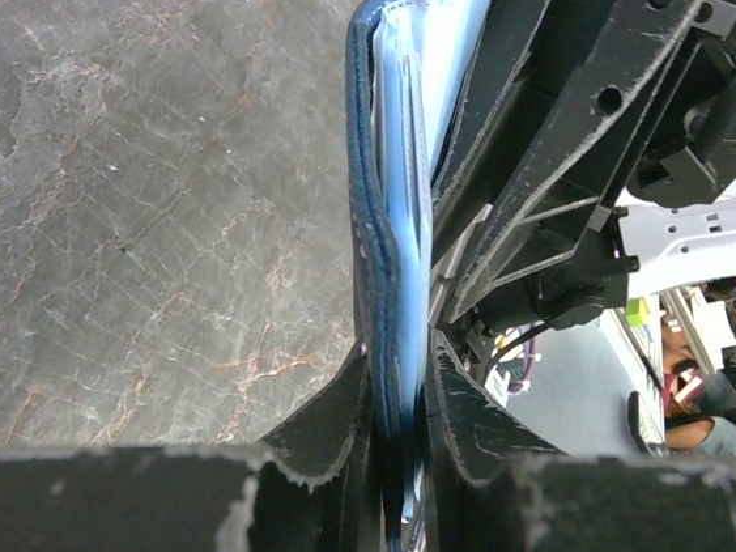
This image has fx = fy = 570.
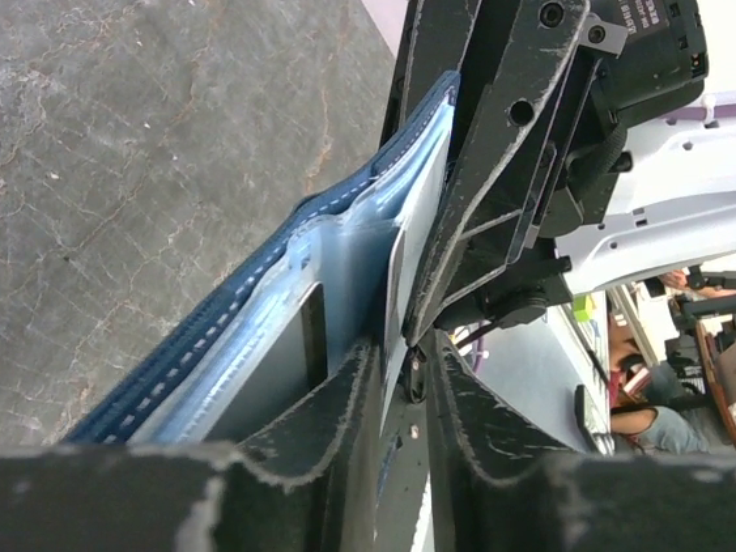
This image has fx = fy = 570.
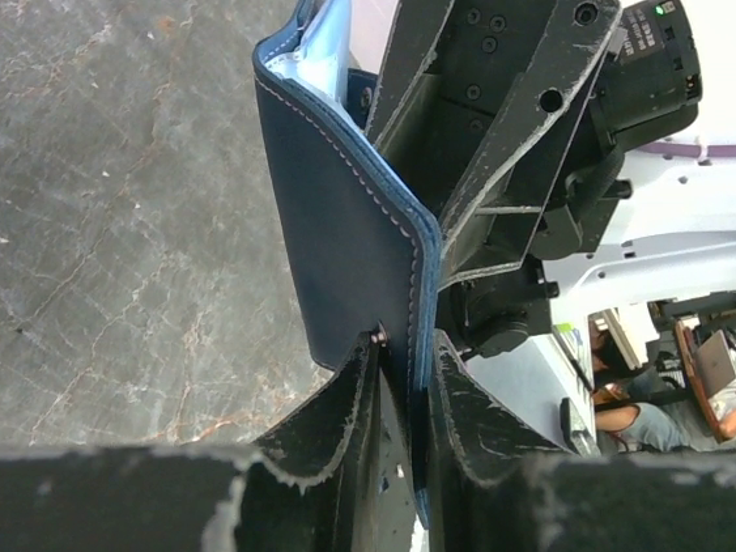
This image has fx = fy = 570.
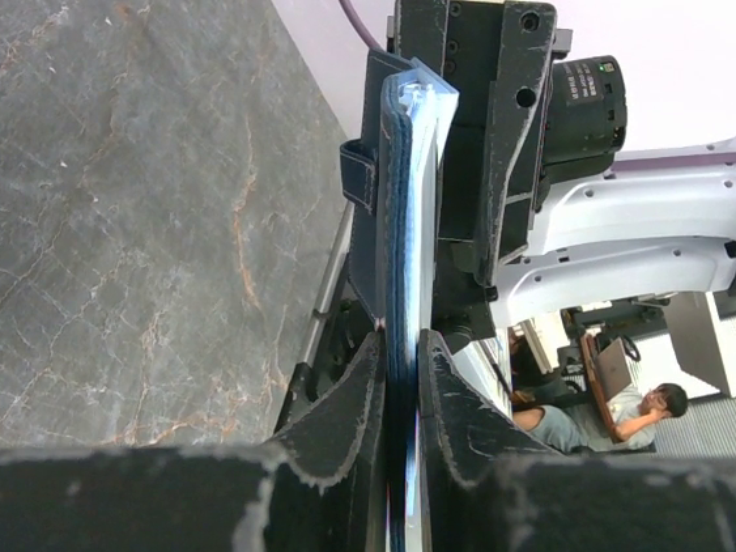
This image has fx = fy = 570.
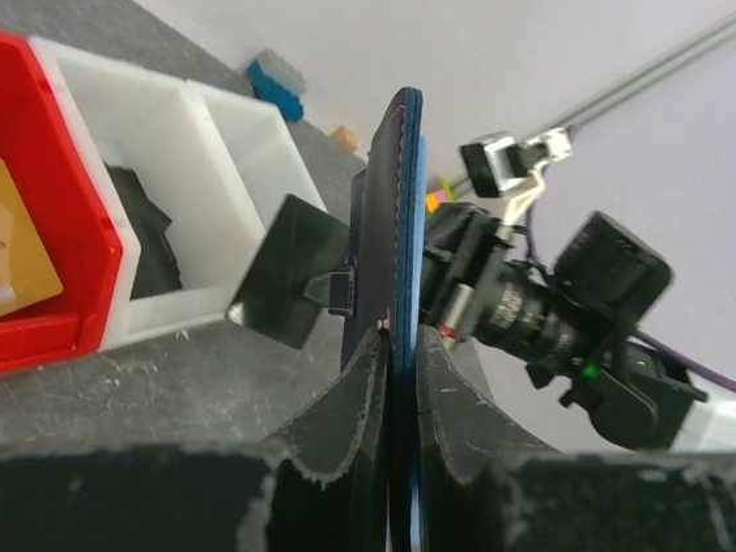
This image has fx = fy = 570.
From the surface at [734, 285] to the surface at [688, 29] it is forty-one centimetres.
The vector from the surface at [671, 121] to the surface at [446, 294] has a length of seventy-two centimetres.
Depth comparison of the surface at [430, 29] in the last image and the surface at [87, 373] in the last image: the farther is the surface at [430, 29] in the last image.
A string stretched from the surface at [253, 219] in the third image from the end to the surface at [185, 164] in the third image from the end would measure six centimetres.
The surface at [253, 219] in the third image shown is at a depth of forty-two centimetres.
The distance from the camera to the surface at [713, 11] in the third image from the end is fifty-six centimetres.
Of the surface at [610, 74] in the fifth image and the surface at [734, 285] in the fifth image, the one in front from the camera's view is the surface at [734, 285] in the fifth image.
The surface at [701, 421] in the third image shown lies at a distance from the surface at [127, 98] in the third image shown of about three hundred fifty-eight centimetres.
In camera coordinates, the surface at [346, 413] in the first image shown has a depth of nine centimetres.
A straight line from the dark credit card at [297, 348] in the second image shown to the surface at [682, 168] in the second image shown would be thirty-one centimetres long.
